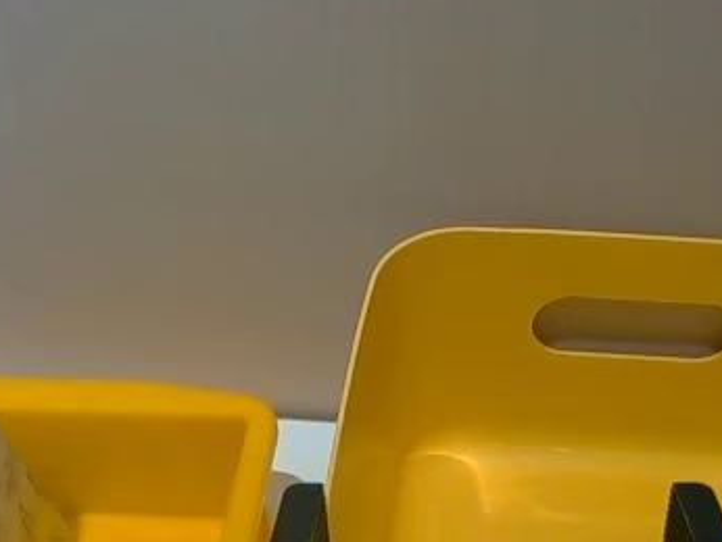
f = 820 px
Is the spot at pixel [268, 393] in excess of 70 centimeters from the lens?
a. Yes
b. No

b. No

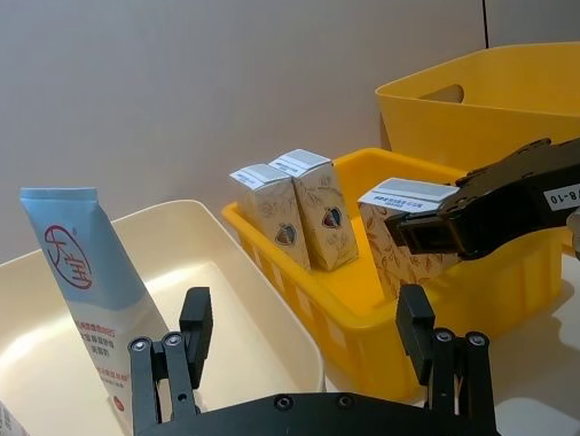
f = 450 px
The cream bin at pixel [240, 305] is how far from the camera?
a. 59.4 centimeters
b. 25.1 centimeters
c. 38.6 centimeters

c. 38.6 centimeters

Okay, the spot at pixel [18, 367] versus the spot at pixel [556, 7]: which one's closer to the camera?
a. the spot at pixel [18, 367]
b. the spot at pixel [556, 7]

a. the spot at pixel [18, 367]

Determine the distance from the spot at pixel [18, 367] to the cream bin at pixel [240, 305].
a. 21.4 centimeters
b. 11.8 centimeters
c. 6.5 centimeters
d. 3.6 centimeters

a. 21.4 centimeters

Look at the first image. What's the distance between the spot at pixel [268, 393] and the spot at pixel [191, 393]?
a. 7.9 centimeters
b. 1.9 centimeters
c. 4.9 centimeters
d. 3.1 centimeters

a. 7.9 centimeters

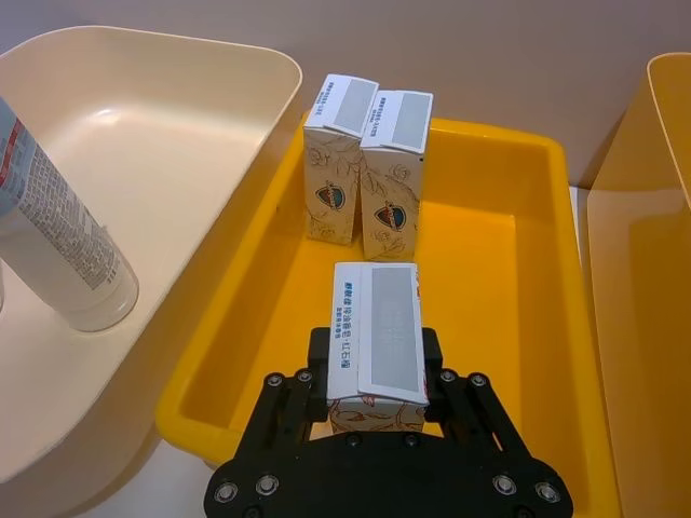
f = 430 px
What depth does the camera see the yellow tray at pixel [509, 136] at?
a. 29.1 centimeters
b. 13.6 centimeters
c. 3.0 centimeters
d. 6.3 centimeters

a. 29.1 centimeters

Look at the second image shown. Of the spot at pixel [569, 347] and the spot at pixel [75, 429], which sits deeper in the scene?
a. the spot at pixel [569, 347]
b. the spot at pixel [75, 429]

b. the spot at pixel [75, 429]

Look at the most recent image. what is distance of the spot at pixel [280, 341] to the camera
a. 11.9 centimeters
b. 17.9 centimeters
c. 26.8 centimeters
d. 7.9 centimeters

c. 26.8 centimeters

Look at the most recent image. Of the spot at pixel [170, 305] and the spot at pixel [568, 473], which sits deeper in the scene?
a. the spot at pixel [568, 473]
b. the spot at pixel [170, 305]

b. the spot at pixel [170, 305]

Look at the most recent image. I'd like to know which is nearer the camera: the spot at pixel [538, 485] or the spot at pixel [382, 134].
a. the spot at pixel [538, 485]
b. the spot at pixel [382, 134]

a. the spot at pixel [538, 485]

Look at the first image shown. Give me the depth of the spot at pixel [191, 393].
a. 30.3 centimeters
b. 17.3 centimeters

a. 30.3 centimeters

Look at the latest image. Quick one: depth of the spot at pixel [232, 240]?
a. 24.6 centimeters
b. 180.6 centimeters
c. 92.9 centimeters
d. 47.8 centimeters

a. 24.6 centimeters

